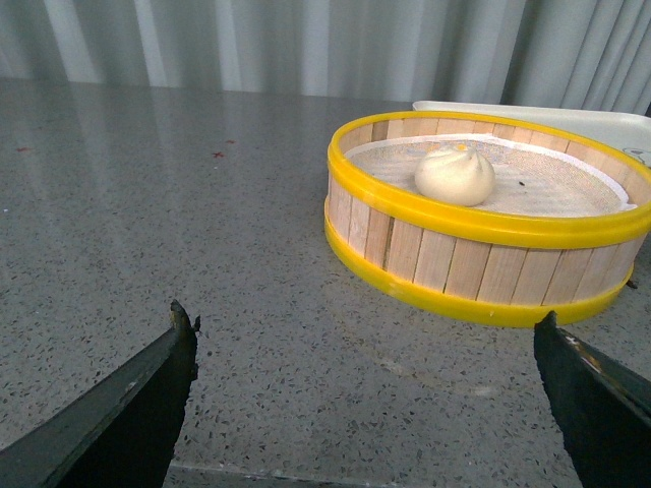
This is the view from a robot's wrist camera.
1. Which way should the cream-white bun be pushed to move it toward the nearest side edge of the photo, left or right?
right
2. If the image centre were the origin and the x-axis pointed left, would the cream-white bun's x value be negative or positive?
negative
3. In photo terms, if a rope tied to the yellow-rimmed wooden steamer basket near (478, 264) is pulled rightwards, does the yellow-rimmed wooden steamer basket near (478, 264) move away from the centre or toward the centre?
away from the centre
